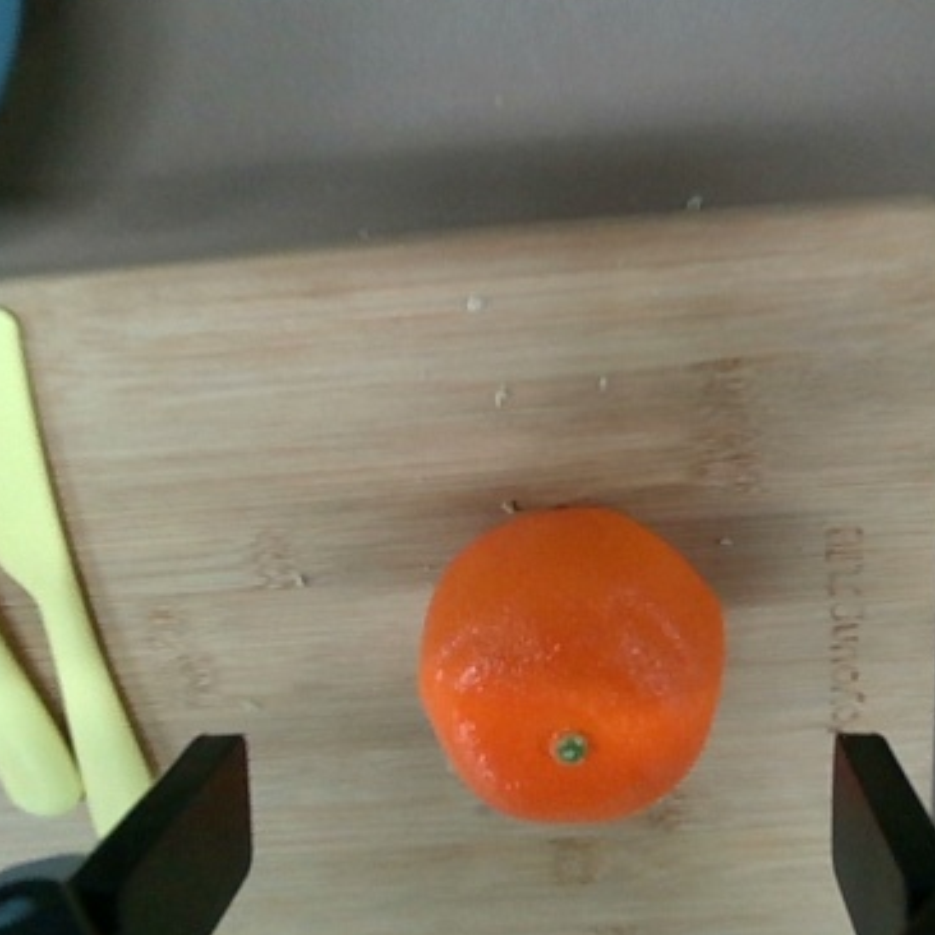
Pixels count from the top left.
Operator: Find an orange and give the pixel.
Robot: 568,662
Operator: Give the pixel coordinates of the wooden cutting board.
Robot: 422,422
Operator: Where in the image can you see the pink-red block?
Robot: This photo doesn't show any pink-red block.
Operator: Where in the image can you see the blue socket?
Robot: No blue socket in view, so I can't say.
